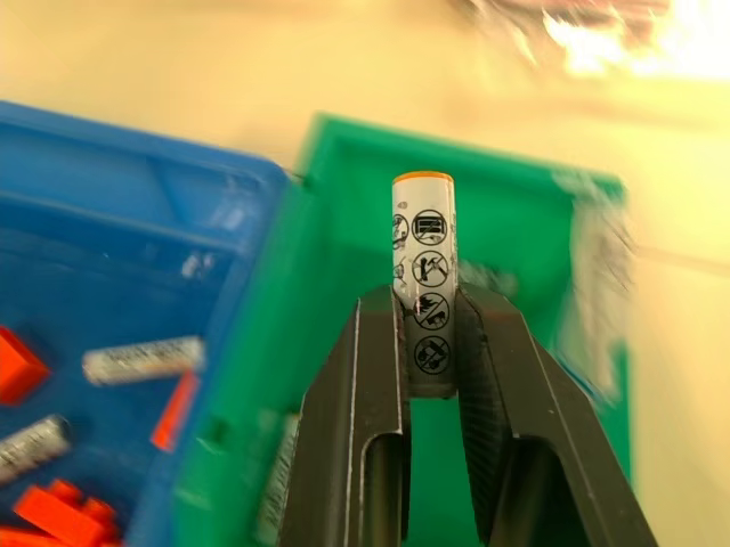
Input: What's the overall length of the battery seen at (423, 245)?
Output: 4.4 centimeters.
